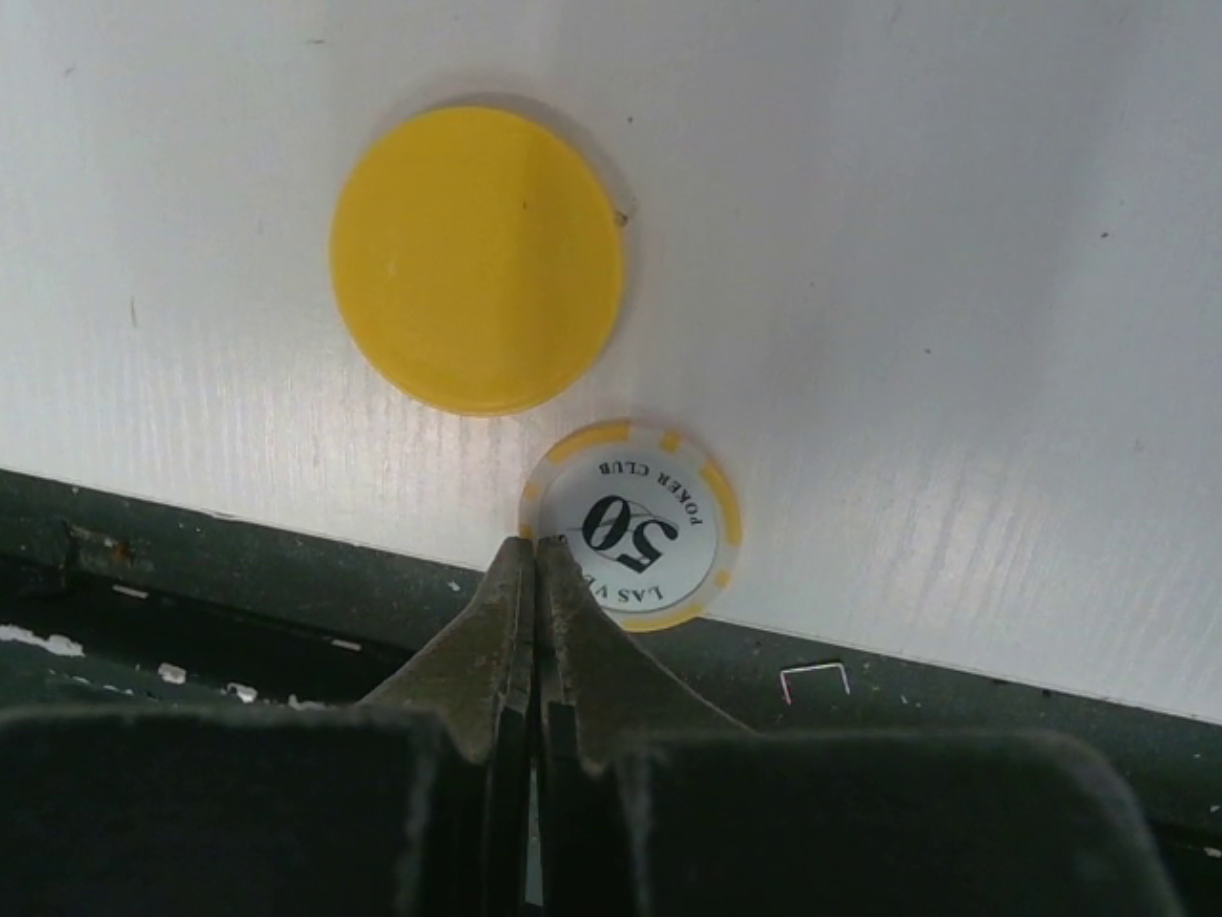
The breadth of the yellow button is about 50 millimeters.
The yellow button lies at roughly 133 millimeters from the camera.
